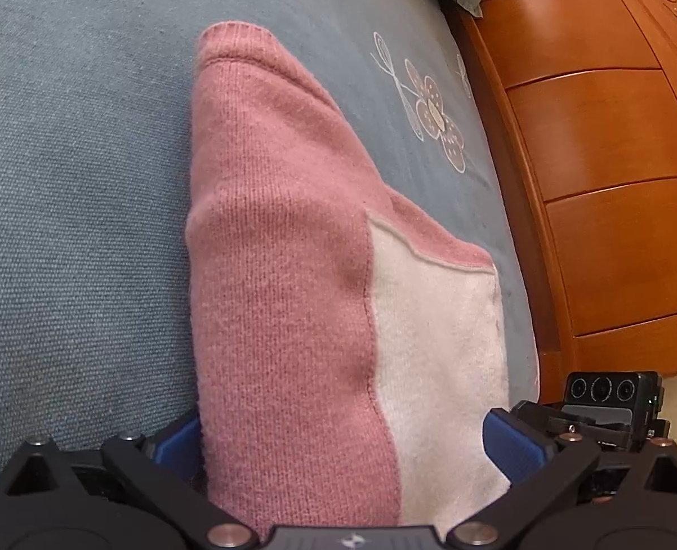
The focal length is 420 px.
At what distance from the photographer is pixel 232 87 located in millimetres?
124

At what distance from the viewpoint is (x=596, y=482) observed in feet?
0.26

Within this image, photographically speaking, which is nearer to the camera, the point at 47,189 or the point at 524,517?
the point at 524,517

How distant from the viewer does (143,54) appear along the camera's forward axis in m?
0.15

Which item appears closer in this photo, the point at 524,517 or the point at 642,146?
the point at 524,517

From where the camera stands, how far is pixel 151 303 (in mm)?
132

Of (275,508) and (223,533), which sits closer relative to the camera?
(223,533)

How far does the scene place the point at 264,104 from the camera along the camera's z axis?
132 millimetres

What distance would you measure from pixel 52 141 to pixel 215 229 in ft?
0.22

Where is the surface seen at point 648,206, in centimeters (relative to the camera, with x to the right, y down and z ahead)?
(59.0, -14.7, 64.3)

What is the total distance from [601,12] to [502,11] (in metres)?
0.25

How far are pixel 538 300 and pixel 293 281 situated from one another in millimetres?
720

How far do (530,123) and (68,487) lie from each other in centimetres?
89.0

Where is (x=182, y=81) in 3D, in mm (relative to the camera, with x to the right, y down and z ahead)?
(-68, -86, 162)

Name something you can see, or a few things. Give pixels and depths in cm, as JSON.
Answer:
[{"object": "orange wooden headboard", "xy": [633, 159], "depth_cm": 65.9}, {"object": "blue-grey bedspread", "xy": [47, 248], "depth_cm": 10.3}]

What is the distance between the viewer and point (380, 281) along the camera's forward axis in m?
0.15

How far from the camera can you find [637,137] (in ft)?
2.16

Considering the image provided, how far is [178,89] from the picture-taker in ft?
0.52
